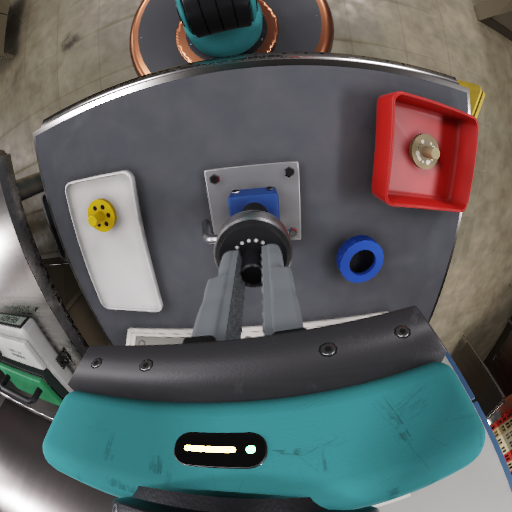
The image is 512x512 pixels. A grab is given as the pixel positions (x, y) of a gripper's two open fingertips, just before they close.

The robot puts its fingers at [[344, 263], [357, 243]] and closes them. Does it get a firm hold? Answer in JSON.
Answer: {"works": false, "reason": "too_narrow"}

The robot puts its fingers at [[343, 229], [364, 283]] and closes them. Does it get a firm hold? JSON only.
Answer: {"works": true}

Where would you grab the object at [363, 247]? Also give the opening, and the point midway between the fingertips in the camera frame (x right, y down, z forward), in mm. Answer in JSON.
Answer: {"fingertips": [[333, 275], [383, 237]], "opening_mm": 81, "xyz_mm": [130, 1, 291]}

